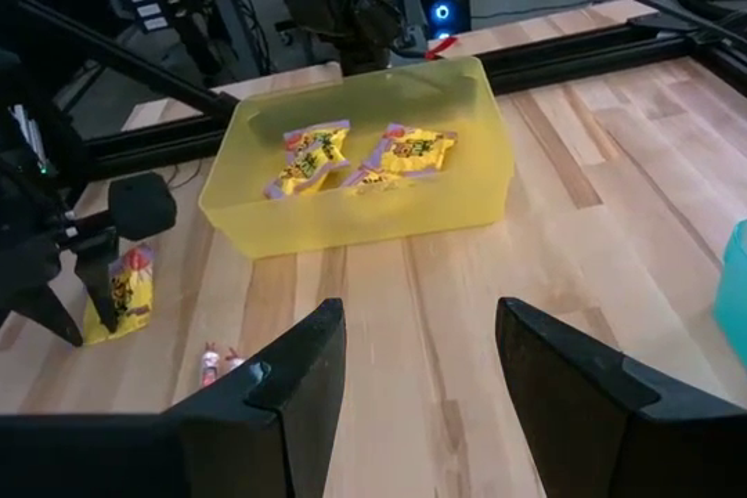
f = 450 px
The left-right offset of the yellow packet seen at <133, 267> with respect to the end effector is 24.1 centimetres to the left.
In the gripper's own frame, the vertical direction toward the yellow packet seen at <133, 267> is down.
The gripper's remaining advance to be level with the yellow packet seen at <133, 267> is 27.3 centimetres.
